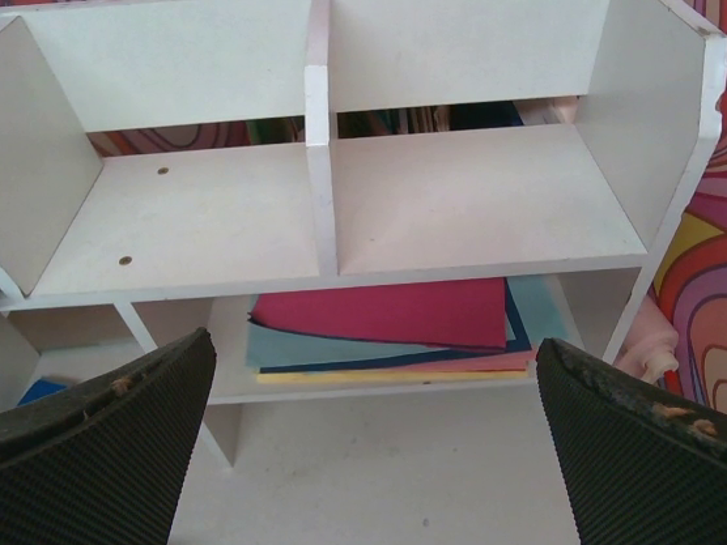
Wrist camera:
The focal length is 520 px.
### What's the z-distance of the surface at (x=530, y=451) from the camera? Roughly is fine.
Approx. 47 cm.

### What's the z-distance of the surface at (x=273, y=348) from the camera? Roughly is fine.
Approx. 41 cm.

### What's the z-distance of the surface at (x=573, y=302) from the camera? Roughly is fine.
Approx. 41 cm.

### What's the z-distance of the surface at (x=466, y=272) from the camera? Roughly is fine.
Approx. 30 cm.

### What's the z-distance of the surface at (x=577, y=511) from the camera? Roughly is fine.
Approx. 12 cm.

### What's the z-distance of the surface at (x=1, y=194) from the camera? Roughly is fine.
Approx. 30 cm.

